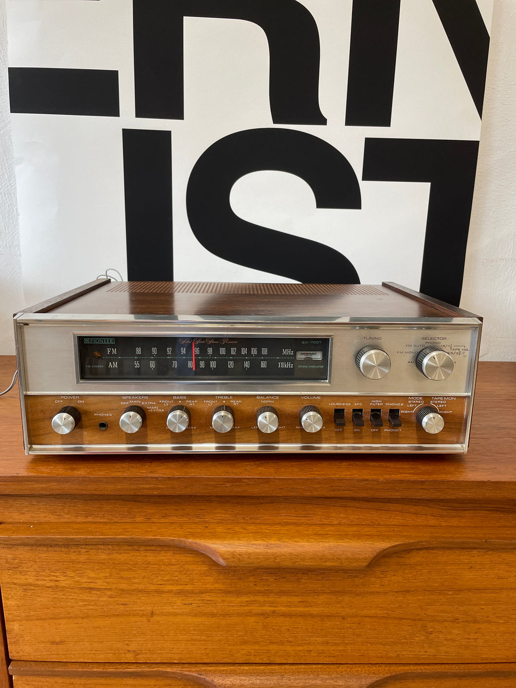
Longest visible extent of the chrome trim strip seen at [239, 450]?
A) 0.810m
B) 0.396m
B
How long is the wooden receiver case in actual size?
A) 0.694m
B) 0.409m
B
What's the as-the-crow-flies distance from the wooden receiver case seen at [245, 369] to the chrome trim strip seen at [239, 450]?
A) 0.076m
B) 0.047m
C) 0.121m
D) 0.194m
A
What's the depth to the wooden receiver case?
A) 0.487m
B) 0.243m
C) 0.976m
A
